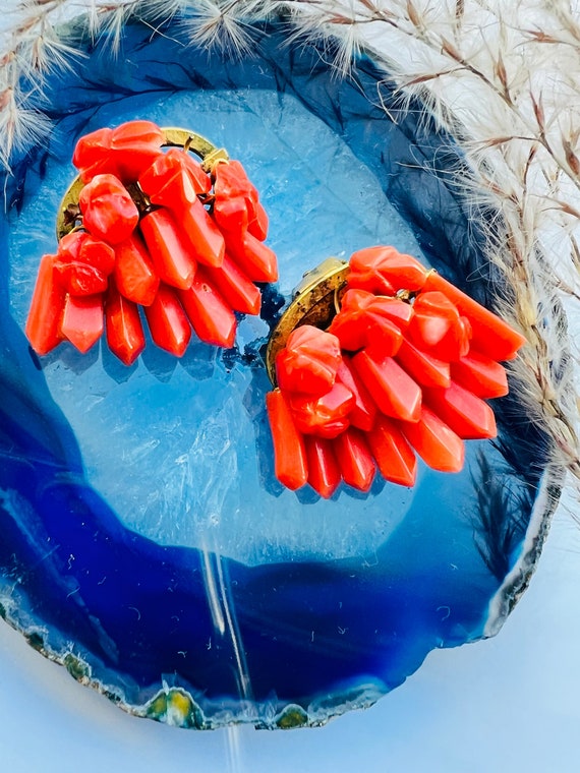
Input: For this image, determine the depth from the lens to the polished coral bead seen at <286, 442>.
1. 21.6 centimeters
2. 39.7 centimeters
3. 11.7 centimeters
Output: 3. 11.7 centimeters
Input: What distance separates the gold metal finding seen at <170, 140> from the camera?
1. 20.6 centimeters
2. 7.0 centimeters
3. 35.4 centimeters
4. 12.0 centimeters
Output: 4. 12.0 centimeters
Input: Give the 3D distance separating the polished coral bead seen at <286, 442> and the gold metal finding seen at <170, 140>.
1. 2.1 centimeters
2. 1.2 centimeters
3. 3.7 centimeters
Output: 3. 3.7 centimeters
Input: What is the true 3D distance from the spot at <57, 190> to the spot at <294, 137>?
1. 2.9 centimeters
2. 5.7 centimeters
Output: 1. 2.9 centimeters
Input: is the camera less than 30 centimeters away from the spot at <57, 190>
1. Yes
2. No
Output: 1. Yes
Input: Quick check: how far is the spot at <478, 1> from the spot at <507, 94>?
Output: 1.2 centimeters.
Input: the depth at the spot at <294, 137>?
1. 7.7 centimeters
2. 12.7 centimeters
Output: 2. 12.7 centimeters
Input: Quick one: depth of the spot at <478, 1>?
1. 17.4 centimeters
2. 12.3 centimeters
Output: 2. 12.3 centimeters
